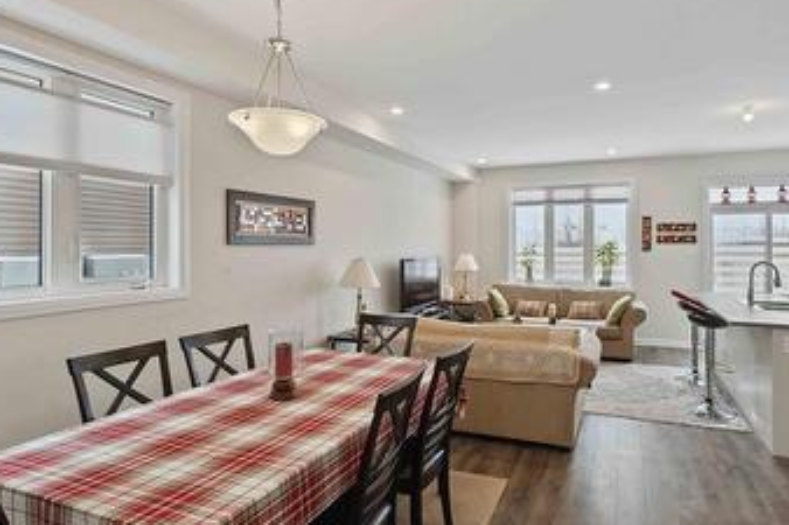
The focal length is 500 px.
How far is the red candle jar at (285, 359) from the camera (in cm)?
223.8
